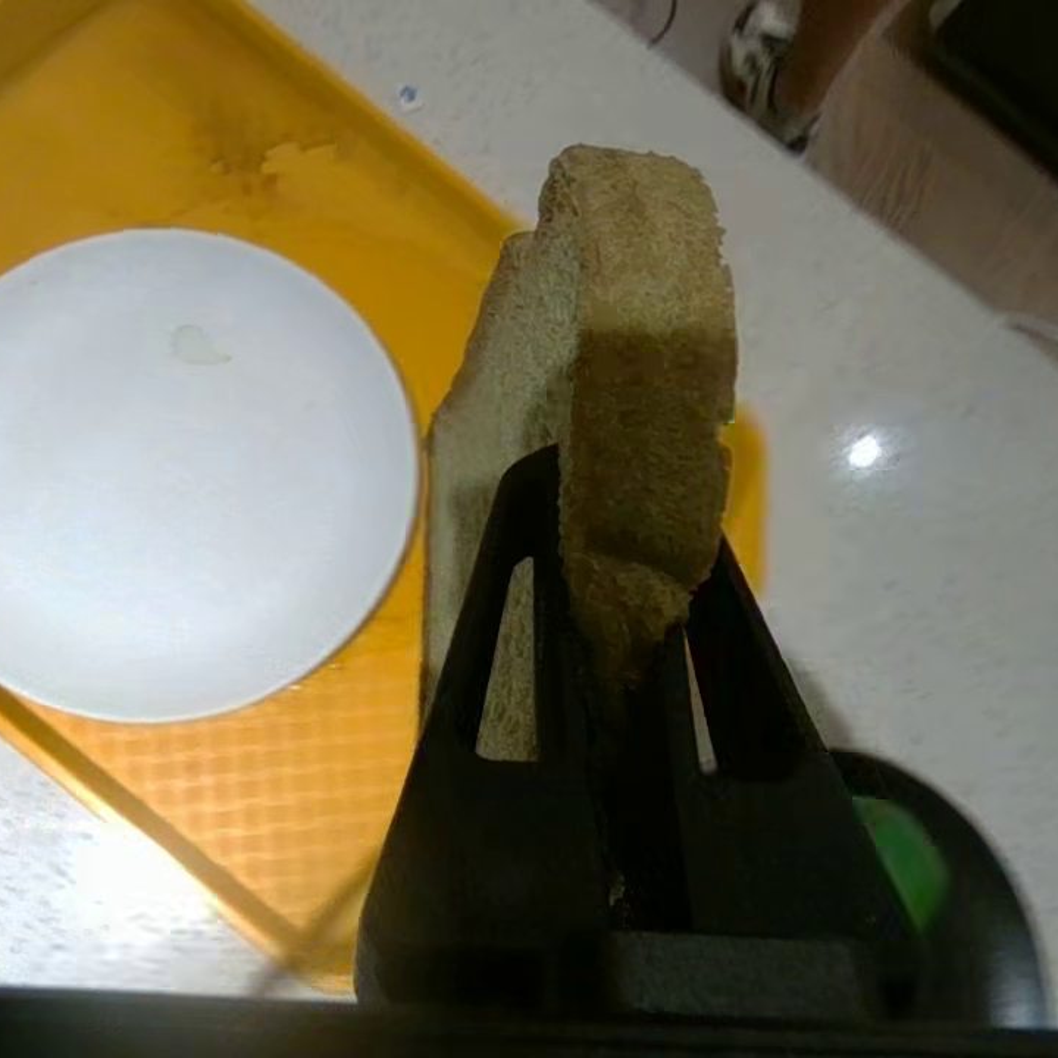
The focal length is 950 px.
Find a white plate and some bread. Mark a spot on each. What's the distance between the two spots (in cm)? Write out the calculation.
White plate: pixel (150, 450), depth ≈ 39.0 cm
Bread: pixel (594, 376), depth ≈ 8.6 cm
Offset in the image plane ≈ 15.6 cm
Depth offset = 39.0 - 8.6 = 30.4 cm
Distance = √(offset in the image plane² + depth offset²) = √(15.6² + 30.4²) = 34.2 cm
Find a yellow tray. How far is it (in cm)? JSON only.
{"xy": [46, 122], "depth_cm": 41.7}
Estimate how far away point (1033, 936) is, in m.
0.399
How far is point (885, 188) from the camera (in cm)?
149.5
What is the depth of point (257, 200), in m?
0.426
